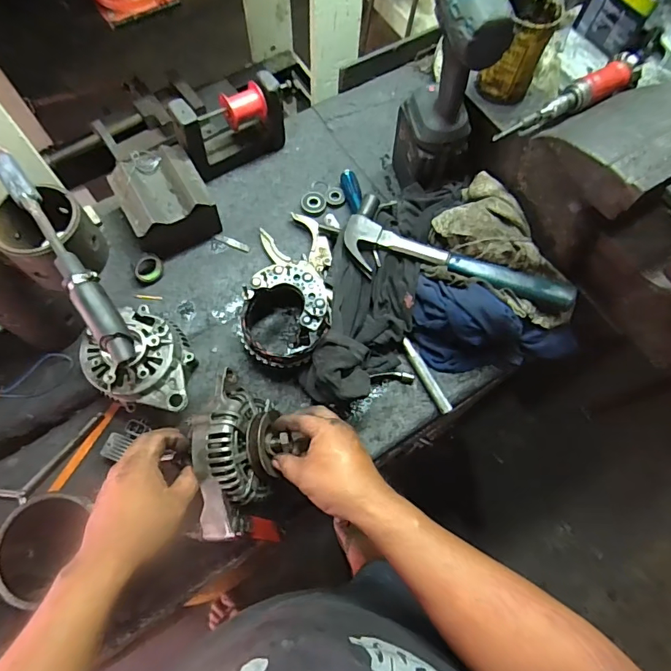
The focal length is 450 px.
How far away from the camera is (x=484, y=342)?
0.628 metres

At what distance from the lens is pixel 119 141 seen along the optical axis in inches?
36.51

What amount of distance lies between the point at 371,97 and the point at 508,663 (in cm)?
85.8

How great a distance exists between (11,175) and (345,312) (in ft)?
1.304

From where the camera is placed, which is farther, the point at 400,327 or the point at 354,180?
the point at 354,180

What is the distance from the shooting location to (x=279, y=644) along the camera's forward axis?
1.038 ft

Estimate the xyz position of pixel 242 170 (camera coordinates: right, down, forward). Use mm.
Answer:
(-159, -282, 777)

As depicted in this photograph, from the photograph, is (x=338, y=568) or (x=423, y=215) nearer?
(x=423, y=215)

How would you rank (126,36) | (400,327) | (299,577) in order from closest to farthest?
(400,327) < (299,577) < (126,36)

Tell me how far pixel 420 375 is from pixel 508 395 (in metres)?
0.888

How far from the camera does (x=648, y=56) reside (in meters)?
0.846

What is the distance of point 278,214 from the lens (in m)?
0.748

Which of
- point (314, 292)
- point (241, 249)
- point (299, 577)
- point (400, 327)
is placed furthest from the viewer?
point (299, 577)

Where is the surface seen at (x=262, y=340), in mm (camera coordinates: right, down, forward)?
(-108, 7, 676)

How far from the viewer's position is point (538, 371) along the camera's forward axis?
4.503 feet

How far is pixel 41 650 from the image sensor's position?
35.5cm

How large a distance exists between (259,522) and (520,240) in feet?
1.639

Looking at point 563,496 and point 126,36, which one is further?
point 126,36

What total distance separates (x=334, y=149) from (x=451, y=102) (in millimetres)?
267

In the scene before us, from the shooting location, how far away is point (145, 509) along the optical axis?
439 mm

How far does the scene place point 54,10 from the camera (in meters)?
1.968

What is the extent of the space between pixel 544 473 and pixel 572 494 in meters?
0.097

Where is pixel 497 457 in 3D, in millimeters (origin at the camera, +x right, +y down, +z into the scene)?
(514, 385, 1440)
